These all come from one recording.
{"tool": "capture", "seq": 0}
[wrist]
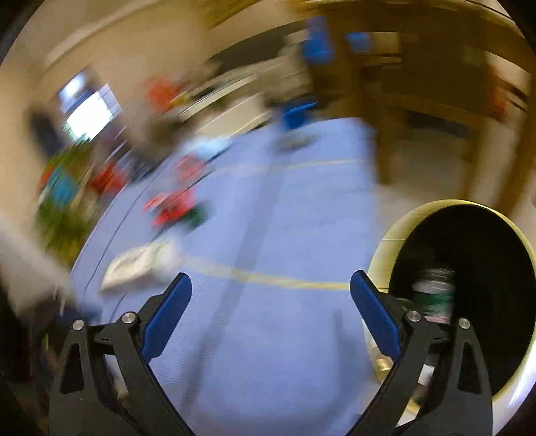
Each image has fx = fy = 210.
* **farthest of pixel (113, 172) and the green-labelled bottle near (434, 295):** pixel (113, 172)
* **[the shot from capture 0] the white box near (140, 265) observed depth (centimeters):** 19.4
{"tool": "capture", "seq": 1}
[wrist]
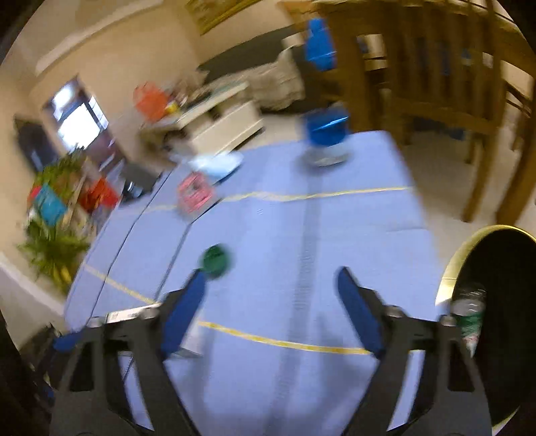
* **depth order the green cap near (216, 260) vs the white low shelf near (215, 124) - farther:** white low shelf
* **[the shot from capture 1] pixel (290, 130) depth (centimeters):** 137.3
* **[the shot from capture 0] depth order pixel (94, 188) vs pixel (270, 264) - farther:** pixel (94, 188)
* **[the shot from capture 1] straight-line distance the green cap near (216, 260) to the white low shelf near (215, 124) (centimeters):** 129.1
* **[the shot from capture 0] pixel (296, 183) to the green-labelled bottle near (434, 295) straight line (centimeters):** 25.2
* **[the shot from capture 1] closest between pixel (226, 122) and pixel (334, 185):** pixel (334, 185)
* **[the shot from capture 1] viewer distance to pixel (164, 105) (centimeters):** 147.8
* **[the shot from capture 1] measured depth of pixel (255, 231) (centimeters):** 21.3
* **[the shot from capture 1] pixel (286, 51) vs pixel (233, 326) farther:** pixel (286, 51)
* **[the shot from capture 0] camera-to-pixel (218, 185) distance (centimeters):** 29.4
